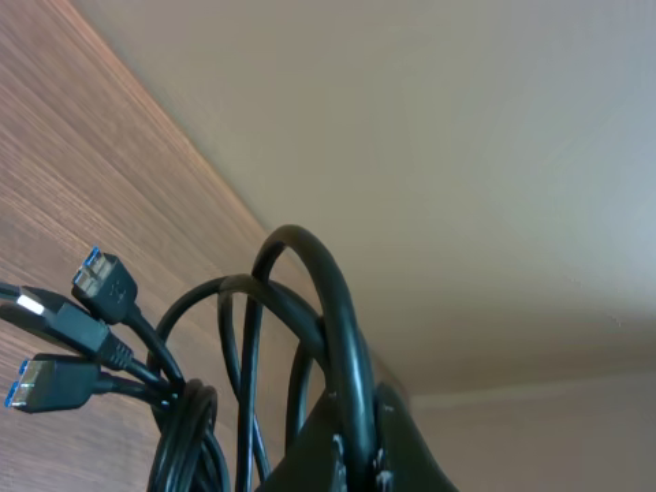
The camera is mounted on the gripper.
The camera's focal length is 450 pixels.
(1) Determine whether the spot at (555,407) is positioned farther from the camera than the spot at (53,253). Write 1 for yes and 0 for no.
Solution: 1
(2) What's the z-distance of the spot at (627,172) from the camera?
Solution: ~437 millimeters
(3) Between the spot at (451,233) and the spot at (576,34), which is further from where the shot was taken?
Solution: The spot at (451,233)
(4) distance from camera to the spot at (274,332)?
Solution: ~516 millimeters
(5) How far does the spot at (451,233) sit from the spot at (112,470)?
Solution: ~413 millimeters
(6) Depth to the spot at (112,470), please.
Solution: ~303 millimeters
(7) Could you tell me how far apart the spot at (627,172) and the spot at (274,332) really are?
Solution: ~423 millimeters
